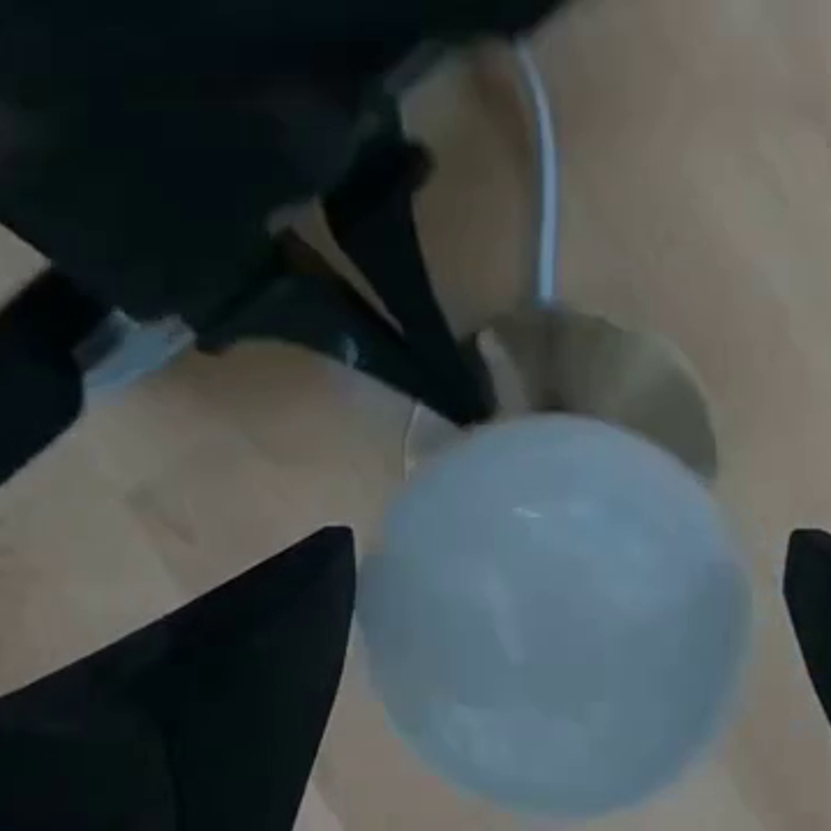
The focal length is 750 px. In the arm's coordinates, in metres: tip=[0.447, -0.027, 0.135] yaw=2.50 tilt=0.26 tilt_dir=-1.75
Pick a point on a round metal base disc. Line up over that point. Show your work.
Round metal base disc: at (573, 365)
Spot straight below the gripper: (579, 425)
Gap right in the image ≈ -0.002 m
Gap up in the image ≈ 0.020 m
Image right, in the arm's axes = (cos(yaw), sin(yaw)) = (cos(2.50), sin(2.50)) = (-0.801, 0.598)
Image up, in the arm's axes = (-sin(yaw), cos(yaw)) = (-0.598, -0.801)
Move = gap right * image right + gap up * image up = -0.002 * (-0.801, 0.598) + 0.020 * (-0.598, -0.801) = (-0.010, -0.017) m
Goal = tip + move = (0.447, -0.027) + (-0.010, -0.017) = (0.437, -0.044) m
Distance to move = sqrt((-0.010)^2 + (-0.017)^2) = 0.01972 m
Already lined up (within 0.02 m)? 0.01972 < 0.02, so yes
